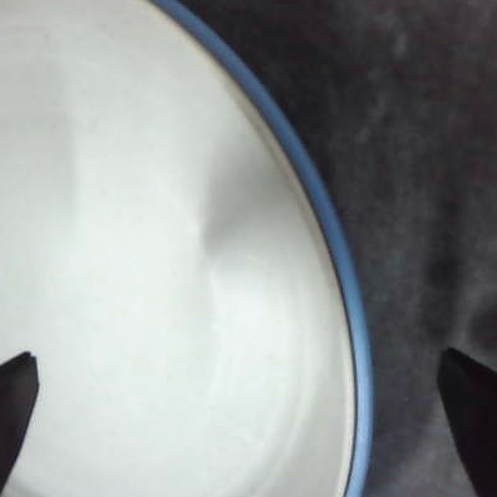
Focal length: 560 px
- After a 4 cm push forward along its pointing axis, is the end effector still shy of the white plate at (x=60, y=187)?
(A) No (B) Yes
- (B)
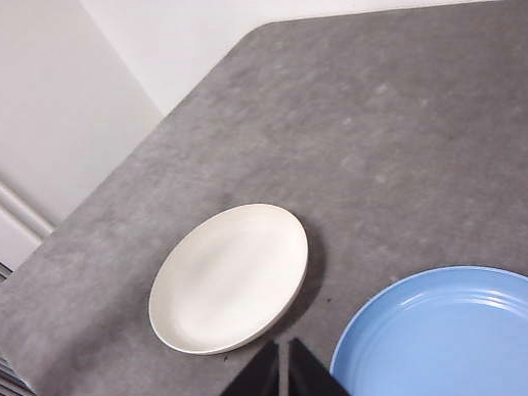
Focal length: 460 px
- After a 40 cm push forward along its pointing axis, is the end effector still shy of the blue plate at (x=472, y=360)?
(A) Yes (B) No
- (B)
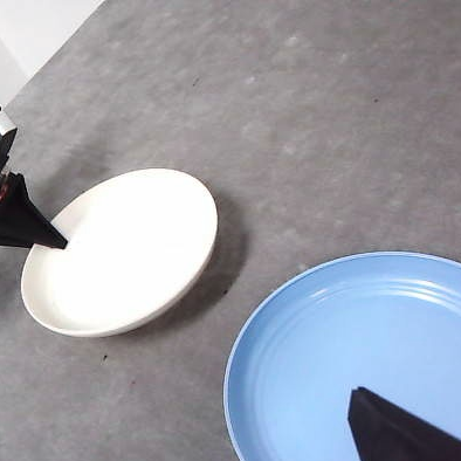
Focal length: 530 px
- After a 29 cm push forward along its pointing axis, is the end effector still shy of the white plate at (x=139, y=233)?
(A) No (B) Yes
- (B)
